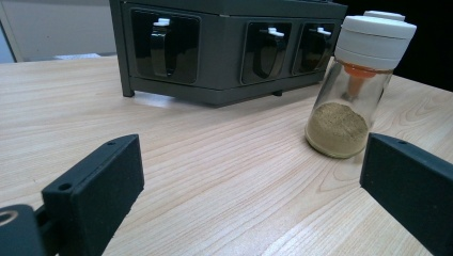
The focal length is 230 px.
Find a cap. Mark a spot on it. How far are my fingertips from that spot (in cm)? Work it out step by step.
Where the fingertips would meet: pixel (246, 143), depth: about 11.4 cm
Cap: pixel (376, 34), depth: about 21.3 cm
Forward = object depth - fingertip depth = 21.3 - 11.4 = 9.9 cm
Right of the fingertips: about 12.9 cm
Down from the fingertips: about -9.4 cm
Total distance = sqrt(forward^2 + right^2 + down^2) = sqrt(9.9^2 + 12.9^2 + (-9.4)^2) = 18.8 cm
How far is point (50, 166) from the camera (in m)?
0.21
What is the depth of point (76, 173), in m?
0.06
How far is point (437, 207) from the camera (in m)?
0.07
